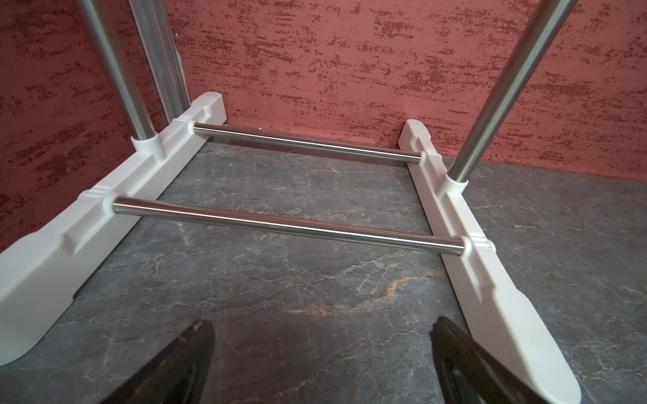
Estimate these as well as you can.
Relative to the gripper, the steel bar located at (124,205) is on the left.
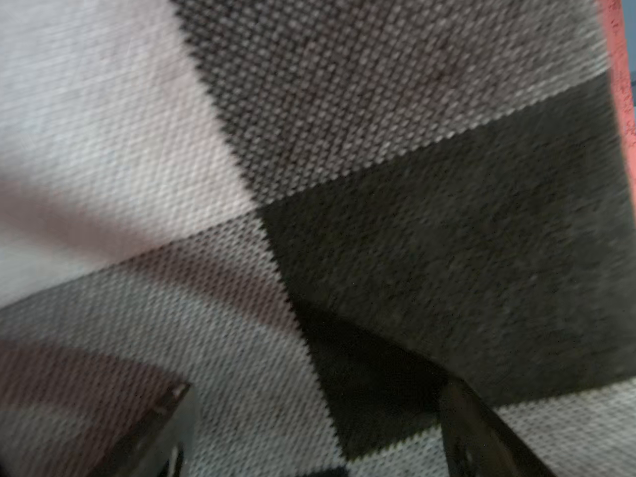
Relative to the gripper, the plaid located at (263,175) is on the left.
